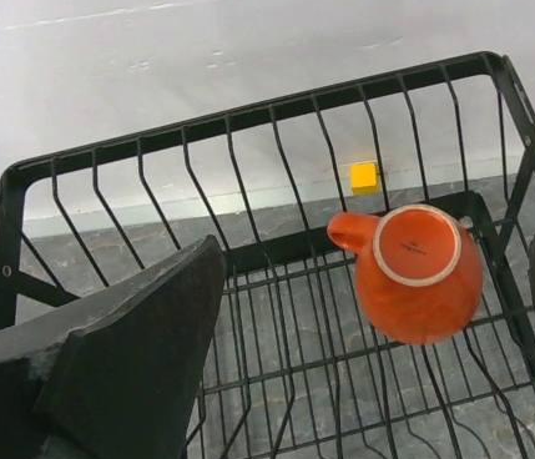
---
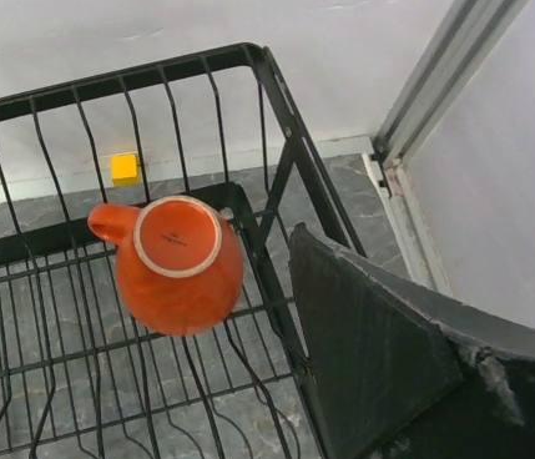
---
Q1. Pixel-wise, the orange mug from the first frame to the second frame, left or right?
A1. left

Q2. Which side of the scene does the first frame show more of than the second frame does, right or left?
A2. left

